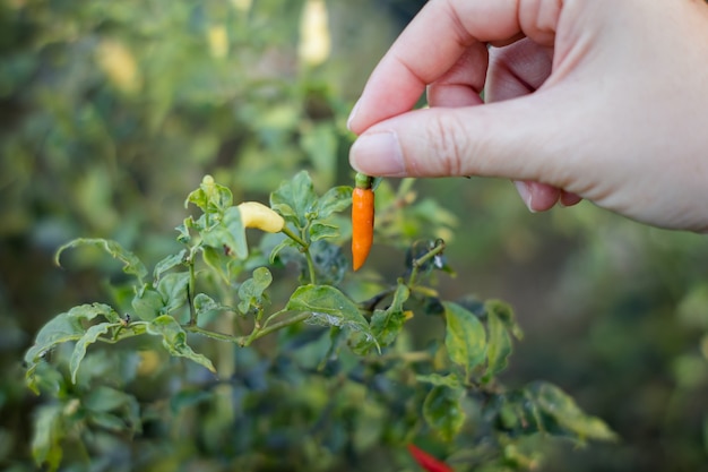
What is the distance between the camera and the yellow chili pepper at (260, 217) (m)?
Roughly 0.352 metres.
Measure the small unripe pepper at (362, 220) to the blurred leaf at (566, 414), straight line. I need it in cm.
Roughly 9.4 centimetres.
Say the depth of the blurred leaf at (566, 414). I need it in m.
Roughly 0.403 metres.
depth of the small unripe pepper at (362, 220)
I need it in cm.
Roughly 37.8 centimetres.
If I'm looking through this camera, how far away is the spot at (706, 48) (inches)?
Roughly 15.0 inches.
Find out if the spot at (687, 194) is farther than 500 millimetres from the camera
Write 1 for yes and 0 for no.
0
